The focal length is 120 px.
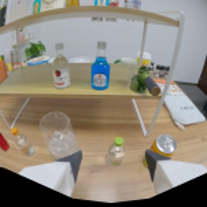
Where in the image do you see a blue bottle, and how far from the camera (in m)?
[100, 69], 0.227 m

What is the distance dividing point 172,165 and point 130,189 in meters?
0.21

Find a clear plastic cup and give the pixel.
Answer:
(57,134)

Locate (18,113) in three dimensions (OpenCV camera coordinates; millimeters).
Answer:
(-345, 45, 393)

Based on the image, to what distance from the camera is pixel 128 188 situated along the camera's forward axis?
0.22 m

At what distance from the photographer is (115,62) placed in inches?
26.64

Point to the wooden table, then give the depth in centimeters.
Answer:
[95, 115], 42.2 centimeters

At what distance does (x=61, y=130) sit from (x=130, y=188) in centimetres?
21.6

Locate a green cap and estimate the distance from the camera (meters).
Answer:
(119, 140), 0.227 meters

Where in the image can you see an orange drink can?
(162, 145)

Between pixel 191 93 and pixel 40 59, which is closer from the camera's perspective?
pixel 40 59

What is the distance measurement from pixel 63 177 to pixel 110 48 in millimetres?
2041

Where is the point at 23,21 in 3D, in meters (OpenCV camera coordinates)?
(-0.151, -0.146, 0.139)

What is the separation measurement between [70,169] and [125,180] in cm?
21.0

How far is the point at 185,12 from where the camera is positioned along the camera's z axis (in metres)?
1.33

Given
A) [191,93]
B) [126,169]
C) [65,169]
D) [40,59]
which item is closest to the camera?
[65,169]

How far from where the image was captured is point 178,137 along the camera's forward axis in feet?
1.11

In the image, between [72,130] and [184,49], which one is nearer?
[72,130]

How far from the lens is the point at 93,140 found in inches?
13.34

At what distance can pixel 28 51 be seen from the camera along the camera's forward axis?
3.823 feet

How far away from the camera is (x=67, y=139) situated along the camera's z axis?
0.21 metres

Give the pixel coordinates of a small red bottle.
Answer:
(0, 140)

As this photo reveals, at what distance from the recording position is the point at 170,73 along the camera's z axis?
0.21m
